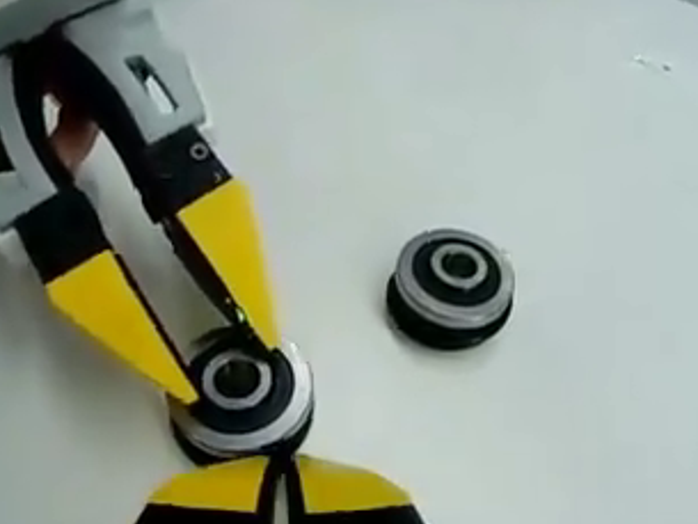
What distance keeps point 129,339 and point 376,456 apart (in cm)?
7.7

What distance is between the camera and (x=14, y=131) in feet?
0.370

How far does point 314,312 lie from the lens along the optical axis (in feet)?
0.556

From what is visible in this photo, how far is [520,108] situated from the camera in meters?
0.283

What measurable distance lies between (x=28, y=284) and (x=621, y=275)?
25.1 centimetres

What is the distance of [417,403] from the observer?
0.147 m

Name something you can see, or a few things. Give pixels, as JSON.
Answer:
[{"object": "black rubber ring", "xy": [447, 337]}]

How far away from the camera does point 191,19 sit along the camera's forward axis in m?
0.384

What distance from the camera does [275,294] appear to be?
0.571ft

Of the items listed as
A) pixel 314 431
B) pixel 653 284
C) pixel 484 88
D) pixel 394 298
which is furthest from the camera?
pixel 484 88

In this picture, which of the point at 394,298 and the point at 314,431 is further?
the point at 394,298

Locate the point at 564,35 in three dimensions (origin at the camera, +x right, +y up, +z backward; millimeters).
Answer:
(217, 211, -401)

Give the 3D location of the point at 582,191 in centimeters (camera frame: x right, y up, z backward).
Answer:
(12.2, 3.4, -22.8)

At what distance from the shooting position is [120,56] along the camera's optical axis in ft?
0.424

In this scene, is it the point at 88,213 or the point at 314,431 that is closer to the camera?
the point at 88,213

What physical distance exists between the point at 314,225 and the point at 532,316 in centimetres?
9.5

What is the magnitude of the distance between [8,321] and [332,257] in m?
0.133

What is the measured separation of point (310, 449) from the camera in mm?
135
